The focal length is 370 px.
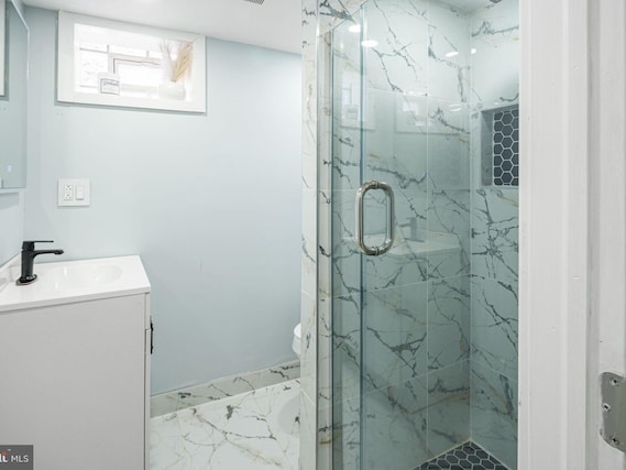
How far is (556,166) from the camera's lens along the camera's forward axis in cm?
51

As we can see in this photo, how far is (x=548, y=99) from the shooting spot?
0.52m

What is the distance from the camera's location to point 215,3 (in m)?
1.77

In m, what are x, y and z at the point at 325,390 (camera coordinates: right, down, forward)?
(0.05, 0.61, 1.45)

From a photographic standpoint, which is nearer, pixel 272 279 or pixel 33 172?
pixel 33 172

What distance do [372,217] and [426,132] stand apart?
1.41 ft

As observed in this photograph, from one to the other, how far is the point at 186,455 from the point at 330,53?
192 centimetres

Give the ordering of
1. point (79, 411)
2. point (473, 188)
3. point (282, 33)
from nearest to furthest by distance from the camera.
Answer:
point (79, 411) < point (473, 188) < point (282, 33)

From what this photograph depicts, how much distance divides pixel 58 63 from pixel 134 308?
4.29 ft

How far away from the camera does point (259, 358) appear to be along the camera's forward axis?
240 cm

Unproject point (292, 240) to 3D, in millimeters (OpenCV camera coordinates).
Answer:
(-140, 36, 2473)

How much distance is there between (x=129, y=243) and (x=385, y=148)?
1481 mm

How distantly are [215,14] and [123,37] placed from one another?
57 centimetres

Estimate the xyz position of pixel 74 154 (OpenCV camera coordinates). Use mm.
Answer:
(-1216, -409, 1869)

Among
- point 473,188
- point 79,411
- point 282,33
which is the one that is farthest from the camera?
point 282,33

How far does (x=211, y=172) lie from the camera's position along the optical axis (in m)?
2.20

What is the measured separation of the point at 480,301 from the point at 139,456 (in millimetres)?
1643

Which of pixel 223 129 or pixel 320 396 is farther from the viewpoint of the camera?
pixel 223 129

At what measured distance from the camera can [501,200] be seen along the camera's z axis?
171 cm

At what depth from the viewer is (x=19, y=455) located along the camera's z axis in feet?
3.11

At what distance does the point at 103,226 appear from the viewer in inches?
76.5

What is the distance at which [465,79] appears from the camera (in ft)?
5.40
